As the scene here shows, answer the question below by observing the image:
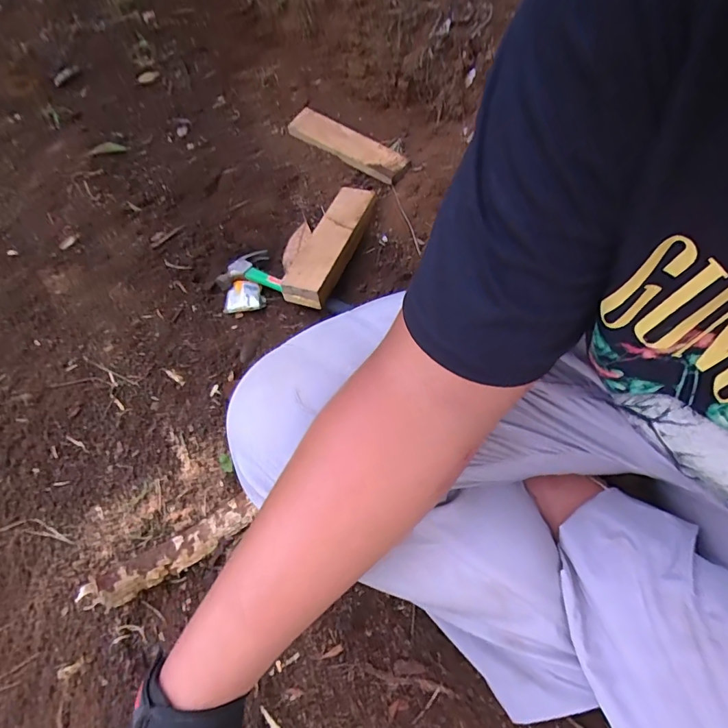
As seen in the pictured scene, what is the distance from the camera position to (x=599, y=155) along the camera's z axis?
19.0cm

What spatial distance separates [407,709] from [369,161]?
809 mm

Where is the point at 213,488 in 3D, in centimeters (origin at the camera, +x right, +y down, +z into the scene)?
(-18.4, 15.2, 55.2)

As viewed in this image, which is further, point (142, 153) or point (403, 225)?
point (142, 153)

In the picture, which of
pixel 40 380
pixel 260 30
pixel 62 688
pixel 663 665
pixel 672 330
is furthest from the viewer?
pixel 260 30

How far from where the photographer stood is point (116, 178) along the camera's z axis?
870mm

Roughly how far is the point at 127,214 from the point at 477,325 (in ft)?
2.58

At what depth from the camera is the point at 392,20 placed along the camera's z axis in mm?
788

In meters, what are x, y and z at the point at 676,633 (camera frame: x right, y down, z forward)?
(0.228, 0.197, 0.329)

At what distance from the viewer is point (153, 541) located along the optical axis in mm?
508

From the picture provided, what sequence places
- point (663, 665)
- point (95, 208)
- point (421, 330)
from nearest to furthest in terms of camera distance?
point (421, 330) < point (663, 665) < point (95, 208)

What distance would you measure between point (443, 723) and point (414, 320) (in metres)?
0.40

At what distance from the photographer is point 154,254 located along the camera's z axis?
759mm

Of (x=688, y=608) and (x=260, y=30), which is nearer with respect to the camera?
(x=688, y=608)

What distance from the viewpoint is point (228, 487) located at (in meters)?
0.55

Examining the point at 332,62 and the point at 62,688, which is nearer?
the point at 62,688

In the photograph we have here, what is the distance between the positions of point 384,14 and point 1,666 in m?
1.08

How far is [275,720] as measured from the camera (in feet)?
1.40

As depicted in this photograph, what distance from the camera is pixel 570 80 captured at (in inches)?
7.25

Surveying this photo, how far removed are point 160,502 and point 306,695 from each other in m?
0.26

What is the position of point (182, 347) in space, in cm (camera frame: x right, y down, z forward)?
(-26.8, -2.5, 66.4)

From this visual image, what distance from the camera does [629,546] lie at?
377 mm

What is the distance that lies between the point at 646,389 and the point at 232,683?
0.994 ft
